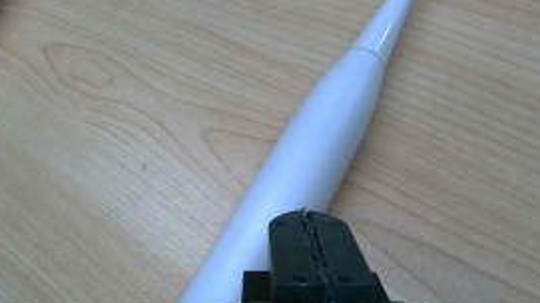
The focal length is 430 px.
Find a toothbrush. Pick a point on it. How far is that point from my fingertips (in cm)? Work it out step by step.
Where the fingertips would meet: pixel (302, 244), depth: about 11.2 cm
Toothbrush: pixel (295, 182), depth: about 13.7 cm
Forward = object depth - fingertip depth = 13.7 - 11.2 = 2.5 cm
Right of the fingertips: about 0.0 cm
Down from the fingertips: about -1.8 cm
Total distance = sqrt(forward^2 + right^2 + down^2) = sqrt(2.5^2 + 0.0^2 + (-1.8)^2) = 3.1 cm
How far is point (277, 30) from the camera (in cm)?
18.6
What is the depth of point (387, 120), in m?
0.16
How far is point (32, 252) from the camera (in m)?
0.15
